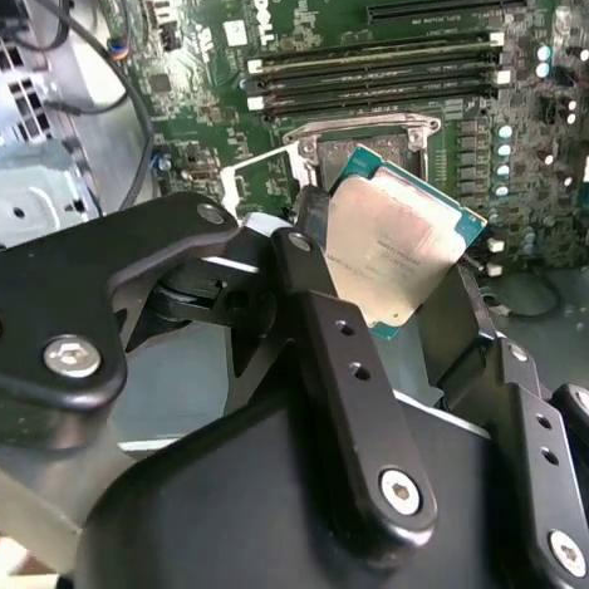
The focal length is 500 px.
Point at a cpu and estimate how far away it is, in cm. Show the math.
Position in the image: (394, 251)
Edges: (328, 210), (441, 280)
Size in pixels = √((441 - 328)² + (280 - 210)²) = 133 px
Physical size ≈ 4.1 cm
Depth = focal length · physical size / size in pixels = 500 · 4.1 / 133 = 15.4 cm
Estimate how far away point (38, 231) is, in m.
0.275
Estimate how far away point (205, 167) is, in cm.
33.7
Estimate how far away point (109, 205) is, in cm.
36.8
